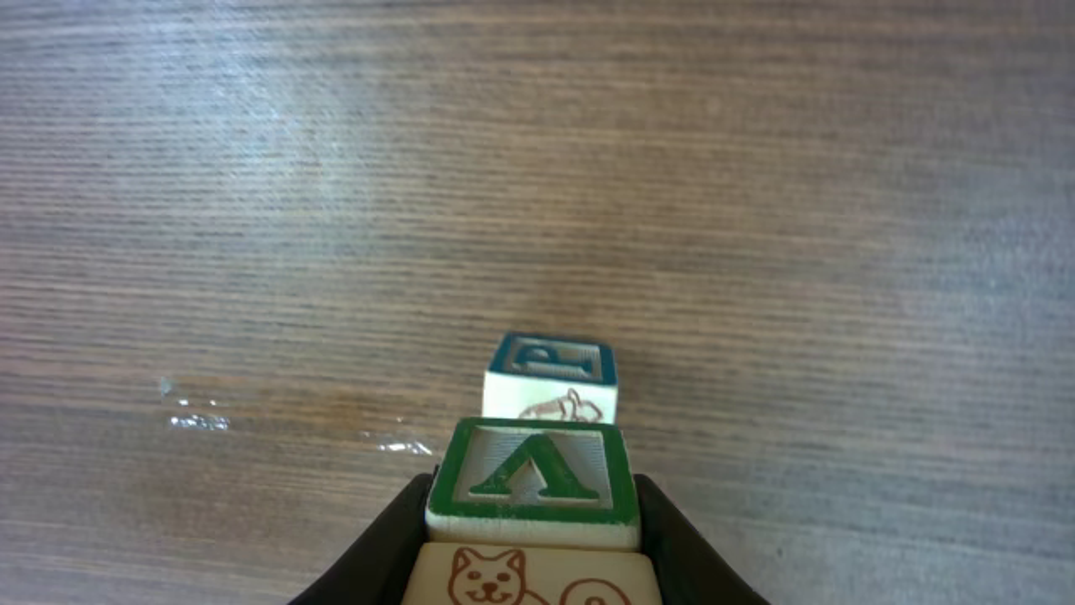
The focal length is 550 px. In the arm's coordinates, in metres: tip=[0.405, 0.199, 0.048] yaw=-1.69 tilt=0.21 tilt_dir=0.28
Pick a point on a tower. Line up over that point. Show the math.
Tower: pixel (551, 378)
Where the gripper would land: (531, 501)
Error right in the picture ≈ 0.001 m
Error up in the picture ≈ 0.010 m
Picture right, in the arm's axes = (cos(yaw), sin(yaw)) = (cos(-1.69), sin(-1.69)) = (-0.119, -0.993)
Picture up, in the arm's axes = (-sin(yaw), cos(yaw)) = (0.993, -0.119)
Move = error right × picture right + error up × picture up = 0.001 × (-0.119, -0.993) + 0.010 × (0.993, -0.119) = (0.010, -0.002) m
New position = tip + move = (0.405, 0.199) + (0.010, -0.002) = (0.415, 0.197) m
Length of the move = √(0.010² + (-0.002)²) = 0.010 m
Lined up before the move (within 0.02 m)? 0.010 < 0.02, so yes
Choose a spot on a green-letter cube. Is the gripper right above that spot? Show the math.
Green-letter cube: pixel (538, 468)
Where the gripper would land: (531, 501)
Error right in the picture ≈ 0.001 m
Error up in the picture ≈ 0.009 m
Picture right, in the arm's axes = (cos(yaw), sin(yaw)) = (cos(-1.69), sin(-1.69)) = (-0.119, -0.993)
Picture up, in the arm's axes = (-sin(yaw), cos(yaw)) = (0.993, -0.119)
Move = error right × picture right + error up × picture up = 0.001 × (-0.119, -0.993) + 0.009 × (0.993, -0.119) = (0.009, -0.002) m
New position = tip + move = (0.405, 0.199) + (0.009, -0.002) = (0.414, 0.197) m
Length of the move = √(0.009² + (-0.002)²) = 0.009 m
Lined up (within 0.02 m)? 0.009 < 0.02, so yes
